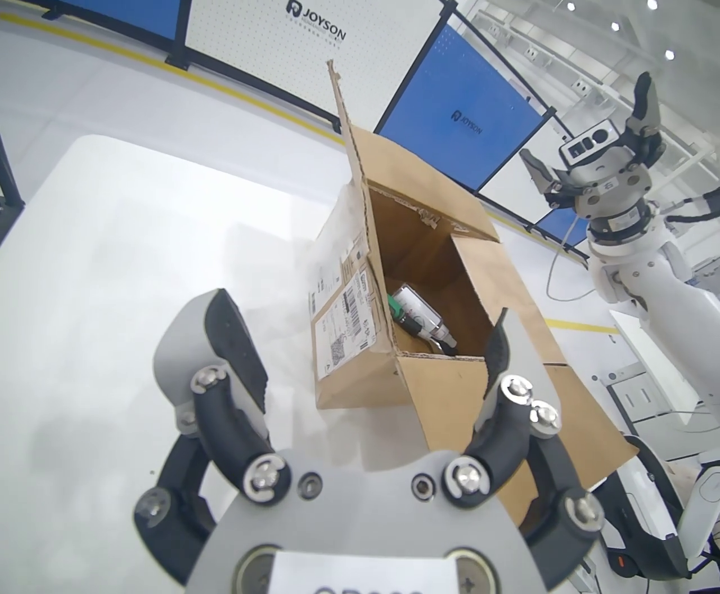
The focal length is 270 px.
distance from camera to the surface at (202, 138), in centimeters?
144.8 centimeters.

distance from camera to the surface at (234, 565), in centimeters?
4.6 centimeters.

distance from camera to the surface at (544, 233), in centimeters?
428.7 centimeters.

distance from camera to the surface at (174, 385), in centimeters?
7.8 centimeters.

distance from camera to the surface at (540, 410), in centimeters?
8.0 centimeters.

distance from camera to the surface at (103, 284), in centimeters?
26.4 centimeters.

